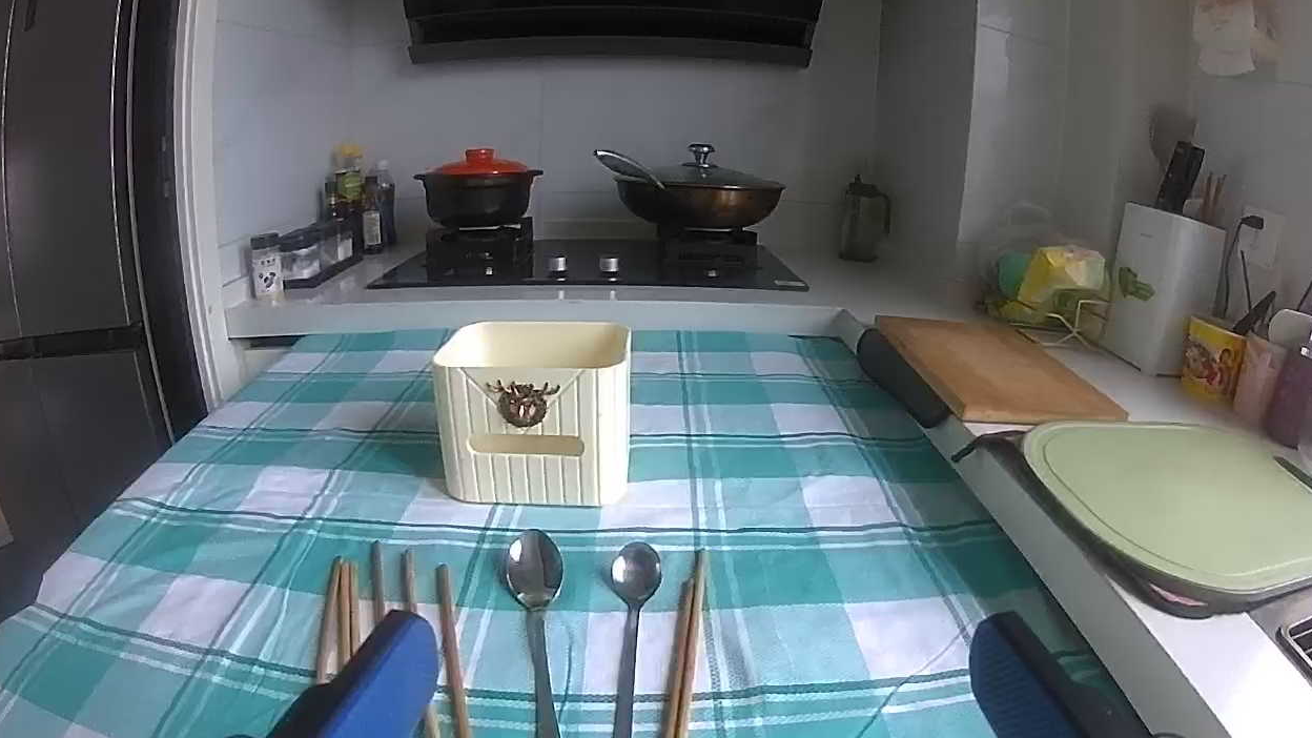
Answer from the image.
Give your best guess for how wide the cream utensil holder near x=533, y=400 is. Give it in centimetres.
Roughly 15.9 cm.

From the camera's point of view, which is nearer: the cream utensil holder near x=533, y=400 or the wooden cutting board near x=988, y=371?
The cream utensil holder.

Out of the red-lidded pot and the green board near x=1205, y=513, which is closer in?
The green board.

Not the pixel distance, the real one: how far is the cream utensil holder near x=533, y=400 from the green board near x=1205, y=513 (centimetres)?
Roughly 57.3 cm.

